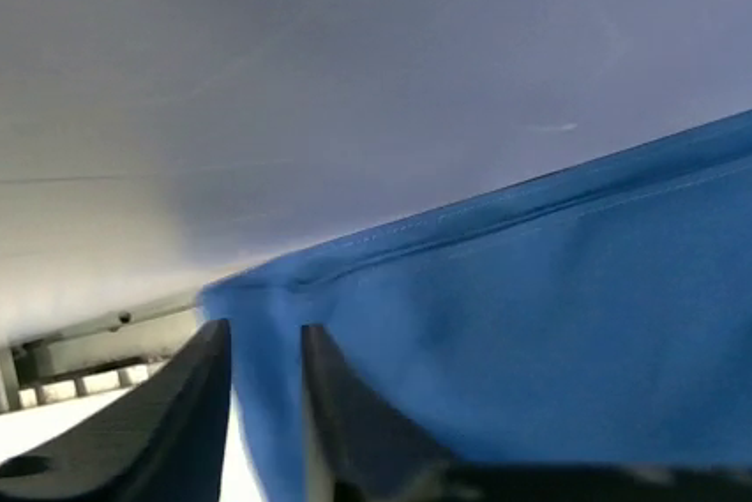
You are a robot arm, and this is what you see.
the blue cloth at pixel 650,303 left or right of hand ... Right.
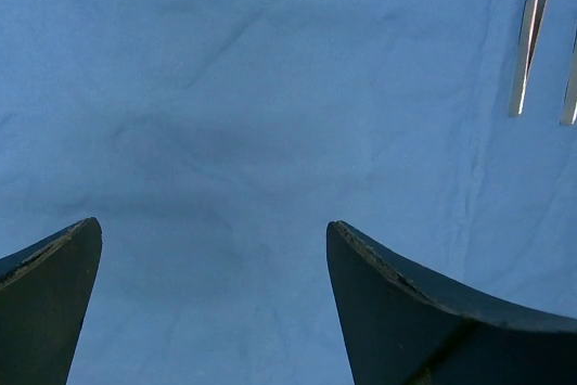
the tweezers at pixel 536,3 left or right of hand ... Right.
